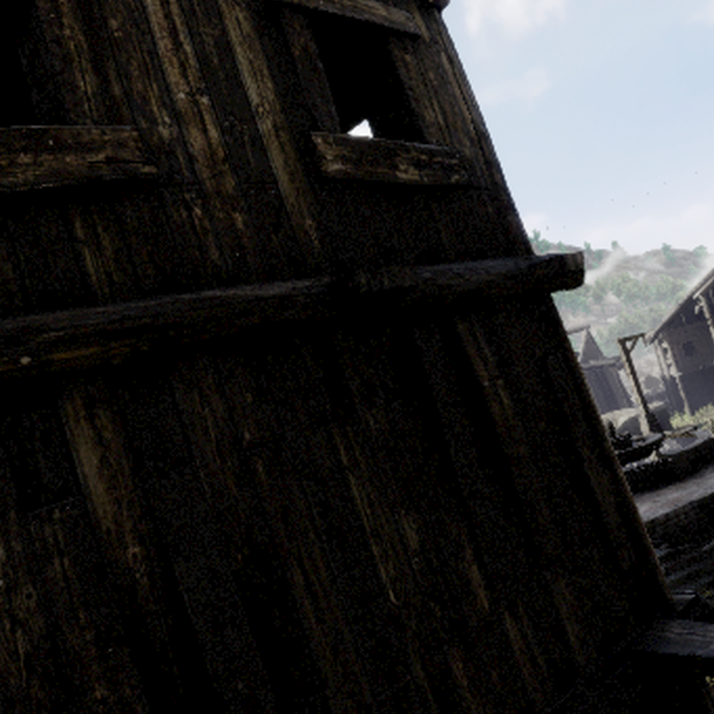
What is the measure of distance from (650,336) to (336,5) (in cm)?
4593

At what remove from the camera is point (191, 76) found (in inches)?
149

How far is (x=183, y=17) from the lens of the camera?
3868 mm

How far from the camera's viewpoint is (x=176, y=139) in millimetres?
3631

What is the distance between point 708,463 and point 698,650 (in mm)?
18966

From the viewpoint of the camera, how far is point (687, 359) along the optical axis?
42.6m

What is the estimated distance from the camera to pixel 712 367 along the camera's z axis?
46367 millimetres

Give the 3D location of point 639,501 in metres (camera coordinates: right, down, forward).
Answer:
(8.29, 4.15, 18.89)

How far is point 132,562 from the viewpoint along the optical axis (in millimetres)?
2888

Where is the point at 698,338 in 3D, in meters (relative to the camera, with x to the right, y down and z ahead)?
(22.90, -1.34, 42.43)

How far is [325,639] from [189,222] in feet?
7.09

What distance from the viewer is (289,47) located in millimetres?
4215

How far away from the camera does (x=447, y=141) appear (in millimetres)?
4904

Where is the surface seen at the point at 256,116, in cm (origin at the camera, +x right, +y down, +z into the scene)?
(-57, -143, 396)

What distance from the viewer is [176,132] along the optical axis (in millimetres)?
3643

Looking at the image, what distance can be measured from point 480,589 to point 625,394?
46406 mm

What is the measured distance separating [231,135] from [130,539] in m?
2.22
